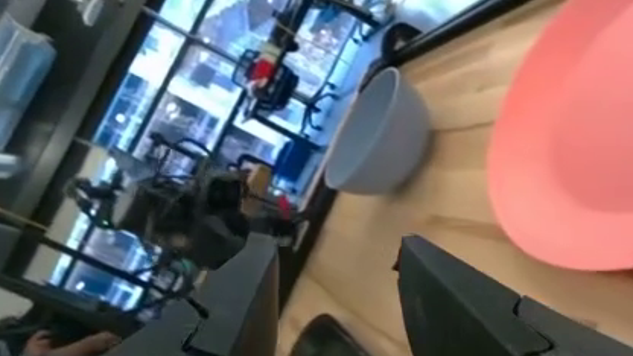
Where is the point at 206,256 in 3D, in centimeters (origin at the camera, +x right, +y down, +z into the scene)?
(-12.2, 8.6, 54.4)

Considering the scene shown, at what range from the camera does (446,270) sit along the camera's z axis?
0.088 meters

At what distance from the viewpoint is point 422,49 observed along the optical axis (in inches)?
27.50

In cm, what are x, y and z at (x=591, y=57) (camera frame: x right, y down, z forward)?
(19.9, -8.8, 36.2)

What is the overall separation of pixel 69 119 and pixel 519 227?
434.0 centimetres

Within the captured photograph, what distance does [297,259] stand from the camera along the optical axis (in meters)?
0.750

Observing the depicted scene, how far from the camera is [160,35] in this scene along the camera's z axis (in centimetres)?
414.8

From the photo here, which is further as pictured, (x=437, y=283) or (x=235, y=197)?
(x=235, y=197)

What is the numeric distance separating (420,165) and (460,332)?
0.478 meters

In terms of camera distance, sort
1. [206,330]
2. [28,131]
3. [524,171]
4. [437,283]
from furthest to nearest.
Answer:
[28,131] > [524,171] > [437,283] > [206,330]

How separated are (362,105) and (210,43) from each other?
3.905m

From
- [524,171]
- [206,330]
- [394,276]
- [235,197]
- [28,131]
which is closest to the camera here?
[206,330]

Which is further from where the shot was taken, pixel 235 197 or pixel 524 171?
pixel 235 197

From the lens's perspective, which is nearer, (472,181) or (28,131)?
(472,181)

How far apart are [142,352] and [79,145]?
14.646 feet

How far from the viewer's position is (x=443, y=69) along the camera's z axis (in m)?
0.611

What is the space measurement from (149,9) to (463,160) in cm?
420.8

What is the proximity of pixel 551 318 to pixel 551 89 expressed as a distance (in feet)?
1.171

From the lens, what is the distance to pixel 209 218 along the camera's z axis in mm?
556

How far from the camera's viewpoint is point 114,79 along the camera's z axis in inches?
161.06

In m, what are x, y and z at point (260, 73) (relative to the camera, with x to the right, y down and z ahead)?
(-0.467, -0.874, 4.144)

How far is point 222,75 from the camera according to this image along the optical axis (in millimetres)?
4238

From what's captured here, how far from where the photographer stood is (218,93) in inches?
166.61
